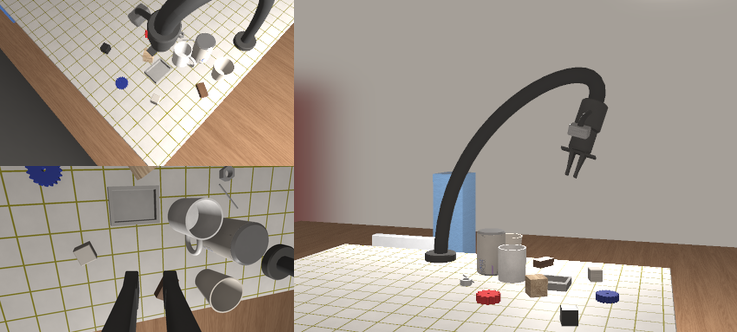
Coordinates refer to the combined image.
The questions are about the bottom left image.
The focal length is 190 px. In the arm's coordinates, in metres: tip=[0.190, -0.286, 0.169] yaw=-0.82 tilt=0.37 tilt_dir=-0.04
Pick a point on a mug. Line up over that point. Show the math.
Mug: at (198, 219)
Going straight down, the gripper lands at: (114, 225)
Gap right in the image ~ 0.172 m
Gap up in the image ~ 0.002 m
Image right, in the arm's axes = (cos(yaw), sin(yaw)) = (cos(-0.82), sin(-0.82)) = (0.682, -0.731)
Image up, in the arm's axes = (-sin(yaw), cos(yaw)) = (0.731, 0.682)
Move = gap right * image right + gap up * image up = 0.172 * (0.682, -0.731) + 0.002 * (0.731, 0.682) = (0.119, -0.124) m
Target = tip + move = (0.190, -0.286) + (0.119, -0.124) = (0.309, -0.410) m
Length of the move = sqrt(0.119**2 + (-0.124)**2) = 0.172 m
Already lined up (within 0.02 m)? 0.172 >= 0.02, so no
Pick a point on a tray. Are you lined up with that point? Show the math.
Tray: at (134, 205)
Going straight down, the gripper lands at: (114, 225)
Gap right in the image ~ 0.039 m
Gap up in the image ~ 0.035 m
Image right, in the arm's axes = (cos(yaw), sin(yaw)) = (cos(-0.82), sin(-0.82)) = (0.682, -0.731)
Image up, in the arm's axes = (-sin(yaw), cos(yaw)) = (0.731, 0.682)
Move = gap right * image right + gap up * image up = 0.039 * (0.682, -0.731) + 0.035 * (0.731, 0.682) = (0.052, -0.005) m
Target = tip + move = (0.190, -0.286) + (0.052, -0.005) = (0.242, -0.291) m
Length of the move = sqrt(0.052**2 + (-0.005)**2) = 0.052 m
Lined up (within 0.02 m)? 0.052 >= 0.02, so no
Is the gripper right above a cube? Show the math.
Cube: at (85, 253)
Going straight down, the gripper lands at: (114, 225)
Gap right in the image ~ -0.054 m
Gap up in the image ~ -0.044 m
Image right, in the arm's axes = (cos(yaw), sin(yaw)) = (cos(-0.82), sin(-0.82)) = (0.682, -0.731)
Image up, in the arm's axes = (-sin(yaw), cos(yaw)) = (0.731, 0.682)
Move = gap right * image right + gap up * image up = -0.054 * (0.682, -0.731) + (-0.044) * (0.731, 0.682) = (-0.069, 0.009) m
Target = tip + move = (0.190, -0.286) + (-0.069, 0.009) = (0.121, -0.277) m
Length of the move = sqrt((-0.069)**2 + 0.009**2) = 0.070 m
Lined up (within 0.02 m)? 0.070 >= 0.02, so no
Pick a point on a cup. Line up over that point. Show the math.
Cup: at (222, 292)
Going straight down, the gripper lands at: (114, 225)
Gap right in the image ~ 0.224 m
Gap up in the image ~ -0.157 m
Image right, in the arm's axes = (cos(yaw), sin(yaw)) = (cos(-0.82), sin(-0.82)) = (0.682, -0.731)
Image up, in the arm's axes = (-sin(yaw), cos(yaw)) = (0.731, 0.682)
Move = gap right * image right + gap up * image up = 0.224 * (0.682, -0.731) + (-0.157) * (0.731, 0.682) = (0.038, -0.271) m
Target = tip + move = (0.190, -0.286) + (0.038, -0.271) = (0.228, -0.557) m
Length of the move = sqrt(0.038**2 + (-0.271)**2) = 0.274 m
Already lined up (within 0.02 m)? 0.274 >= 0.02, so no
